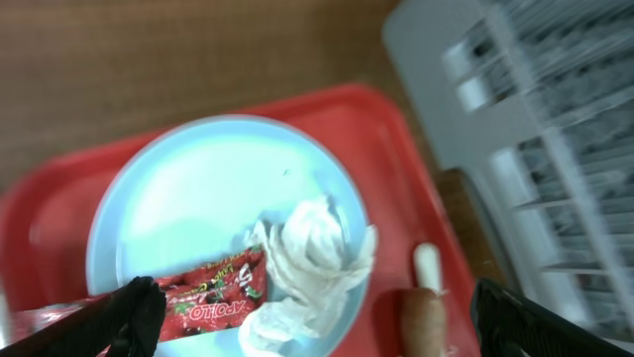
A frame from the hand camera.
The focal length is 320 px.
(1) The tray at <347, 115> - right of the hand or not?
a) No
b) Yes
Solution: b)
(2) What is the Euclidean distance from the gripper fingertips to the pale blue plate at <228, 172>?
a) 50.8 cm
b) 28.7 cm
c) 16.2 cm
Solution: c)
(3) Tell the distance of the fingers tips to the white tissue at <311, 272>.
a) 14.7 cm
b) 28.7 cm
Solution: a)
(4) How far is the tray at <347, 115> beyond where the jaws currently end, along the gripper axis?
a) 20.8 cm
b) 10.8 cm
c) 2.9 cm
d) 5.6 cm
Solution: a)
